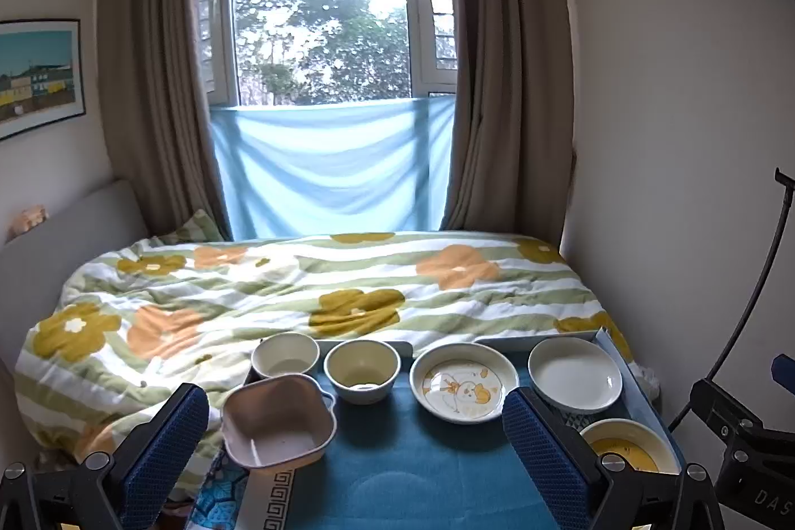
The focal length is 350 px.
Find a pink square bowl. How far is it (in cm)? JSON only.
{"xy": [274, 429], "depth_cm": 46.4}
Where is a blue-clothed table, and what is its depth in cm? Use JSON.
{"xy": [403, 514], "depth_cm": 34.7}
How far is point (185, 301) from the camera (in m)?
1.022
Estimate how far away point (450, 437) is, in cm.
43.9
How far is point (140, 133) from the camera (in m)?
1.284
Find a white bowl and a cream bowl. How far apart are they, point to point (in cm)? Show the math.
White bowl: at (284, 355), depth ≈ 56.5 cm
Cream bowl: at (362, 371), depth ≈ 53.6 cm
Difference across the image ≈ 13.0 cm
Depth difference = 56.5 - 53.6 = 2.9 cm
Straight-line distance = √(difference across the image² + depth difference²) = √(13.0² + 2.9²) = 13.3 cm
